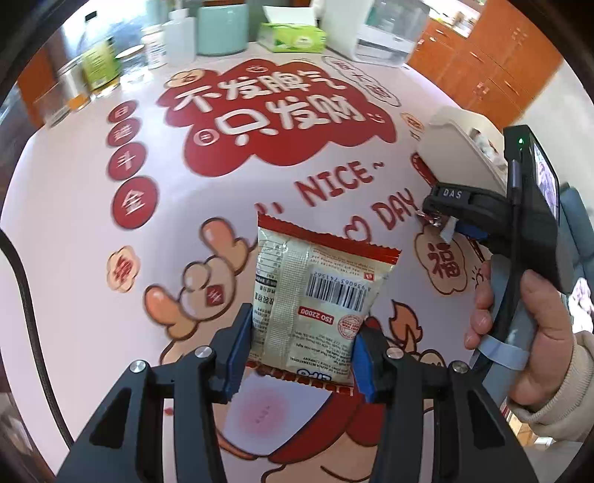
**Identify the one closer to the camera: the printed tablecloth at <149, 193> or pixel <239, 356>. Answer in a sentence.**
Checking the printed tablecloth at <149, 193> against pixel <239, 356>, the one with less depth is pixel <239, 356>.

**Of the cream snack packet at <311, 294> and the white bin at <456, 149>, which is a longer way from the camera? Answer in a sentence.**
Comparing the white bin at <456, 149> and the cream snack packet at <311, 294>, the more distant object is the white bin.

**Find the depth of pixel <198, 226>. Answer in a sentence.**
The camera sees pixel <198, 226> at a depth of 17.9 cm.

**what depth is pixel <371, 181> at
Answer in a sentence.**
In this image, the depth of pixel <371, 181> is roughly 23.5 cm.

